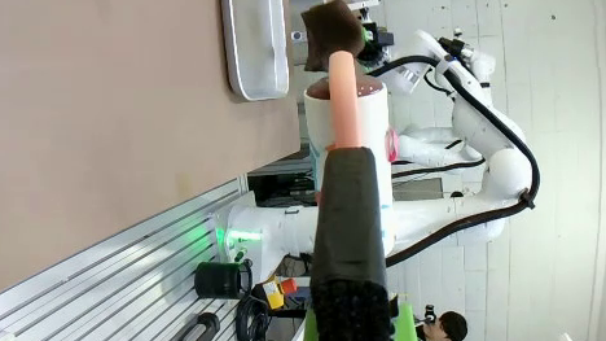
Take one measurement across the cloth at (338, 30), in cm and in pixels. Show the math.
Actual span ~ 10.9 cm
Opposite edges: (307, 42), (361, 23)
Span in pixels = sqrt((361 - 307)**2 + (42 - 23)**2) = 57 px
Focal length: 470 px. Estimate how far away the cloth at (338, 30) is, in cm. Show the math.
Depth = focal length * actual span / span in pixels = 470 * 10.9 / 57 = 89.9 cm
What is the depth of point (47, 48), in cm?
38.2
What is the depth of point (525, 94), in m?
3.647
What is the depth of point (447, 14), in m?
3.586
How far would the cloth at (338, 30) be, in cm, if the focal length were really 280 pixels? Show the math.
Depth = focal length * actual span / span in pixels = 280 * 10.9 / 57 = 53.5 cm
